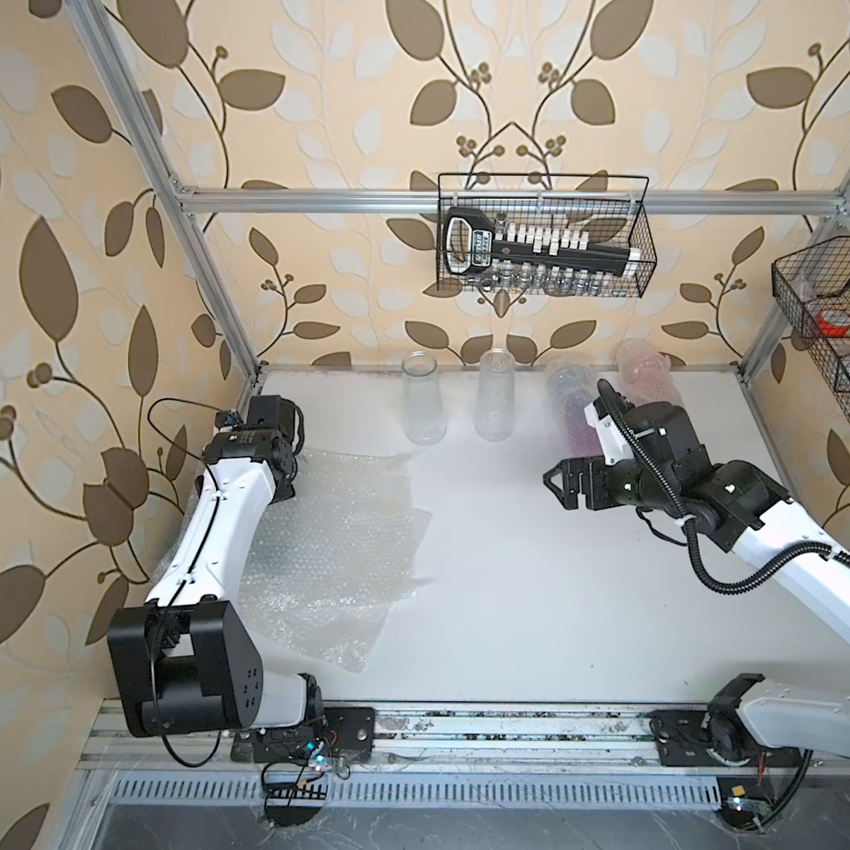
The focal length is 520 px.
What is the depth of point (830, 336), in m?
0.84
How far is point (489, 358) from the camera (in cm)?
100.9
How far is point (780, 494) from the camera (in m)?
0.51
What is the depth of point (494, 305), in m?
1.13
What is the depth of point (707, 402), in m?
1.13
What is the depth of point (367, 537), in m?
0.95
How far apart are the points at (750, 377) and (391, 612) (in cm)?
99.0
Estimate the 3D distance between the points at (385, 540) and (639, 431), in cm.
54.8
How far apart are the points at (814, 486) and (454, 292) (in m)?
0.85
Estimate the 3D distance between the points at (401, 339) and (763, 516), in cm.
87.4
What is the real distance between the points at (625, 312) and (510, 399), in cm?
34.6
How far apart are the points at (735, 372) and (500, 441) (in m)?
0.62
